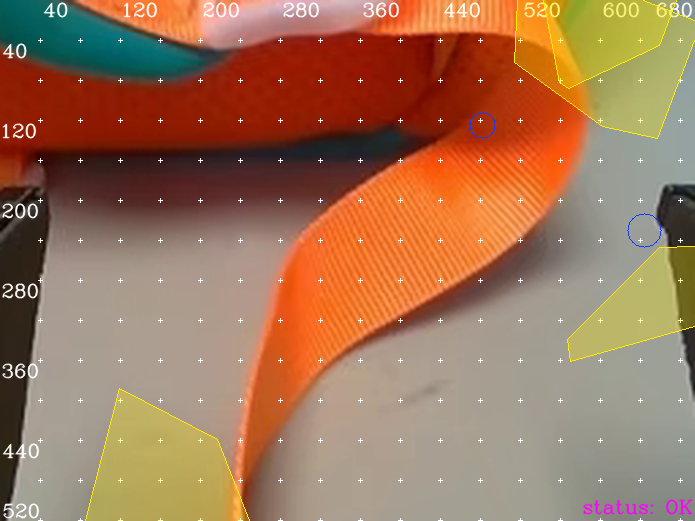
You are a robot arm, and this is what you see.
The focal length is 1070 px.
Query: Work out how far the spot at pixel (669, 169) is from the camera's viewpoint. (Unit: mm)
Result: 267
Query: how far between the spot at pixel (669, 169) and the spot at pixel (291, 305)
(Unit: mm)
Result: 116
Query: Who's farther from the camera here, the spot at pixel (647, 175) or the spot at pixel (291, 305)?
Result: spot at pixel (647, 175)
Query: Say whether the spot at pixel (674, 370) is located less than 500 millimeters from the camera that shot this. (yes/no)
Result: yes
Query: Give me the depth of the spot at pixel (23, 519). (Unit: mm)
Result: 175
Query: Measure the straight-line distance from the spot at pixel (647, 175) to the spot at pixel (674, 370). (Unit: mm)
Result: 62
